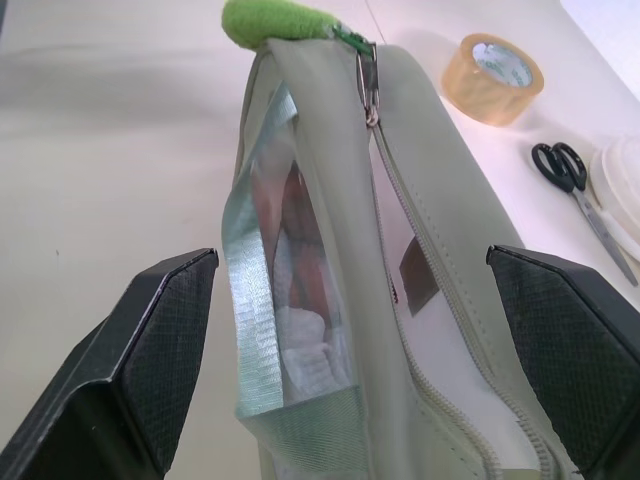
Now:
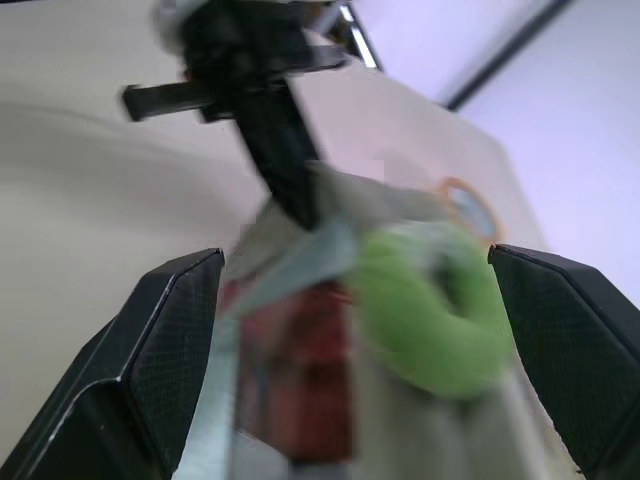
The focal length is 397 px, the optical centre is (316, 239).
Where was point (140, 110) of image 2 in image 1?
moved
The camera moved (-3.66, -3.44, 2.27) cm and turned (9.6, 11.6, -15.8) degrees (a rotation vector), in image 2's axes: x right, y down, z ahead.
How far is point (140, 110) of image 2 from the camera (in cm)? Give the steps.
Same point in image 1: it moved, so can't triangulate
Depth ≈ 17.8 cm
